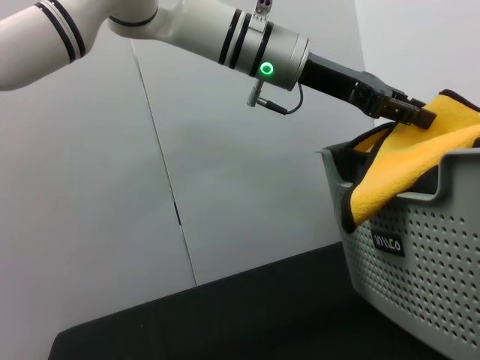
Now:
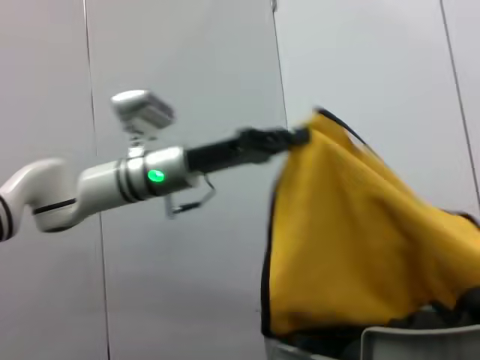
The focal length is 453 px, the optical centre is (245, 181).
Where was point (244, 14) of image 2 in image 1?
out of view
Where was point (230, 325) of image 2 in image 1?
[292, 171]
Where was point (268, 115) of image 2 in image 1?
out of view
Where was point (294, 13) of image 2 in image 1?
out of view
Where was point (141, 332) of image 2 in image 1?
[204, 186]
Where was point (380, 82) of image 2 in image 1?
out of view
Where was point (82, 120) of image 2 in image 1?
out of view
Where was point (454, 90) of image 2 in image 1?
out of view
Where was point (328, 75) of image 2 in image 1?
out of view
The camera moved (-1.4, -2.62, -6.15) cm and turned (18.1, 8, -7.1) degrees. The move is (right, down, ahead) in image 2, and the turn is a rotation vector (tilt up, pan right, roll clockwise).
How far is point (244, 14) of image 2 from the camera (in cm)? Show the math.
Match in image 1: out of view, so can't triangulate
Estimated depth ≈ 98.5 cm
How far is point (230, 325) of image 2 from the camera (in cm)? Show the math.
Match in image 1: (292, 171)
Lens distortion: small
Without the rotation = (292, 171) rotated by (-18.1, -8, 7.1) degrees = (221, 320)
Shift in x = 221 - 230 = -9 px, too small to triangulate
Estimated depth ≈ 83.8 cm
